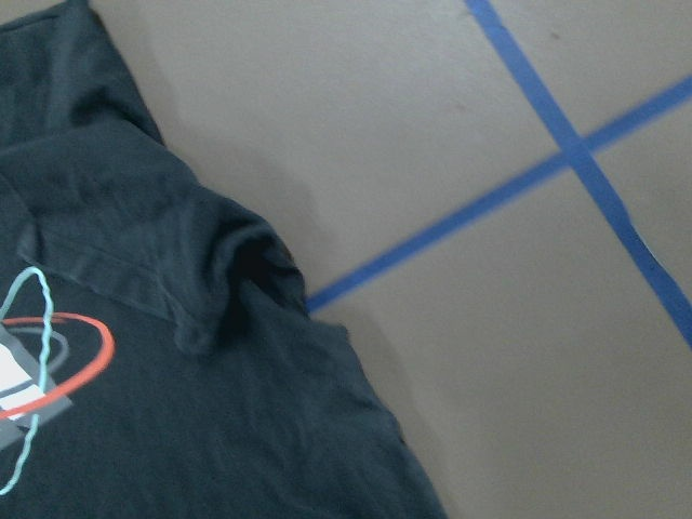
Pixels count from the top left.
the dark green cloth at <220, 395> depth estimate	0.29 m.
